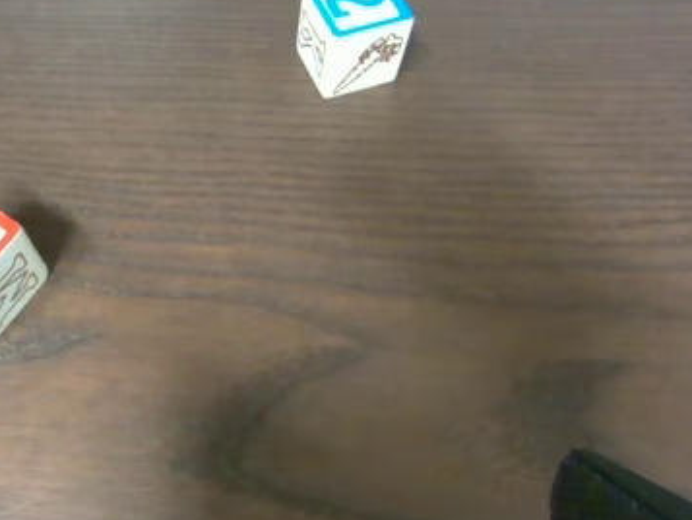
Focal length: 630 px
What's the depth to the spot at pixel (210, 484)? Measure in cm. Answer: 16.9 cm
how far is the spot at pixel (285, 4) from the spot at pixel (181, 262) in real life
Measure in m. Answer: 0.122 m
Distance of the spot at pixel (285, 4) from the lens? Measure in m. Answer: 0.254 m
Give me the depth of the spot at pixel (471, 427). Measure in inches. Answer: 7.4 in
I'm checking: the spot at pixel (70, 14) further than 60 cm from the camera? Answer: no
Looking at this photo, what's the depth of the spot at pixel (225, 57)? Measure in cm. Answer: 23.8 cm
